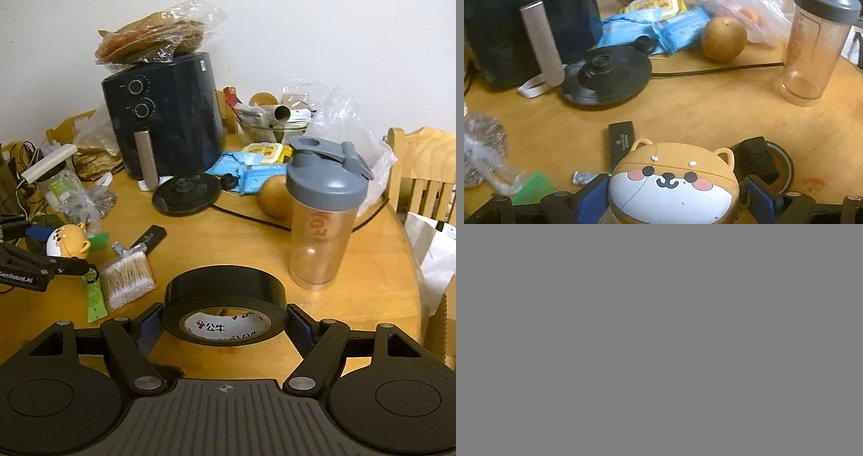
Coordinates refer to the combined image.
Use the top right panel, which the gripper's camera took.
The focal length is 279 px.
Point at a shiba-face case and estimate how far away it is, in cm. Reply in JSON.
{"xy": [674, 191], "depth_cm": 12.3}
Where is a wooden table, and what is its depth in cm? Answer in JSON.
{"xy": [718, 109], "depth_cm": 38.5}
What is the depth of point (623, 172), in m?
0.13
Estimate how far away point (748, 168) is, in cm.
28.4
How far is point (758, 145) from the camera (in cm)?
29.3
